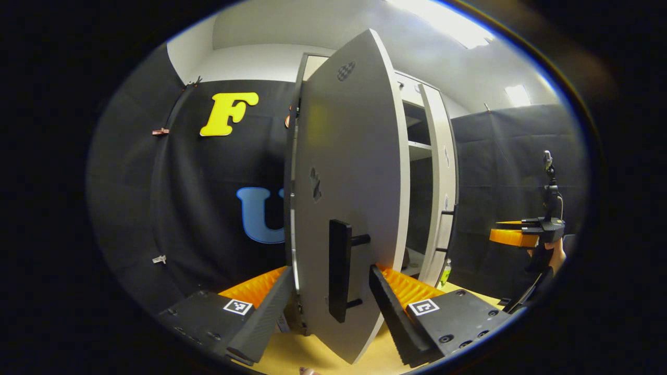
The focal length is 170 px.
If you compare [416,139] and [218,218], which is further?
[218,218]

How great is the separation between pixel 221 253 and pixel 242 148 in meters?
0.661

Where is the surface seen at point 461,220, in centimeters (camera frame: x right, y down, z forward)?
(97.3, 26.2, 97.5)

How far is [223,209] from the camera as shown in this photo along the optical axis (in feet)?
2.357

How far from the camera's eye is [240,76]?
0.698 meters

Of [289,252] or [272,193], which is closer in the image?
[289,252]

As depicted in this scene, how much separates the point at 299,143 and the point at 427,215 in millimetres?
539

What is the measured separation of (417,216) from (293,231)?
1.675ft

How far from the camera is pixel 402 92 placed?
0.423 m

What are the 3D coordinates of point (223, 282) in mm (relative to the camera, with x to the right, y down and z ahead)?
(-665, 632, 700)

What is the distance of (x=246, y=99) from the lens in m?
0.729

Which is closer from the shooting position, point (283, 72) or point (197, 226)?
point (197, 226)

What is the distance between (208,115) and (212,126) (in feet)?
0.294

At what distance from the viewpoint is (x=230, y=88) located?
671mm

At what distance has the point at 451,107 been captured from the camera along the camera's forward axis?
6.013 feet

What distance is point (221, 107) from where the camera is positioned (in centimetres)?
66.0

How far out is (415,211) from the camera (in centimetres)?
64.0
